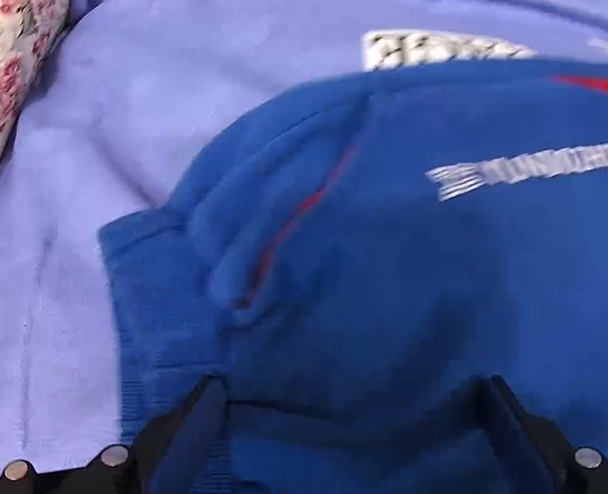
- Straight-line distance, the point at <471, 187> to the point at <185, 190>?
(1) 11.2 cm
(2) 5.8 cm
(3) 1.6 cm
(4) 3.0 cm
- (1)
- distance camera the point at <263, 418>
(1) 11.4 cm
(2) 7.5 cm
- (1)
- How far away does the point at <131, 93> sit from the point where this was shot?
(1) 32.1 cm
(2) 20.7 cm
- (2)
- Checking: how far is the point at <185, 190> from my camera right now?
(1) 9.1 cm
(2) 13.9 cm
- (2)
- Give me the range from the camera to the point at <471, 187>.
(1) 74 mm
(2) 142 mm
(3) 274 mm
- (2)
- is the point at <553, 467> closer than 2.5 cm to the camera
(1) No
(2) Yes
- (1)
